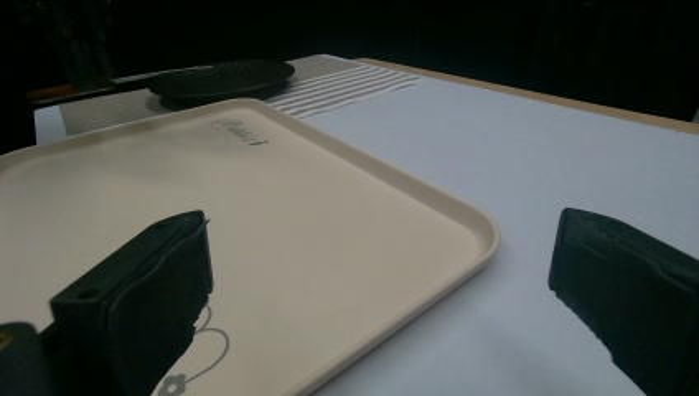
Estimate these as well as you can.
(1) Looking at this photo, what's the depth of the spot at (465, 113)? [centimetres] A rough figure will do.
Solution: 42 centimetres.
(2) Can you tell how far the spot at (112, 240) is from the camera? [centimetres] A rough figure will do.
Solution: 23 centimetres.
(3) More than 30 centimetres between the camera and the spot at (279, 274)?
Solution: No.
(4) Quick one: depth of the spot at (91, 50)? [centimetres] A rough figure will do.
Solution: 32 centimetres.
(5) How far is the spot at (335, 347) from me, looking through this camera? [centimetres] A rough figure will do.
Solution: 16 centimetres.
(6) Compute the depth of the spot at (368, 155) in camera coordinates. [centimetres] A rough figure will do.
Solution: 30 centimetres.
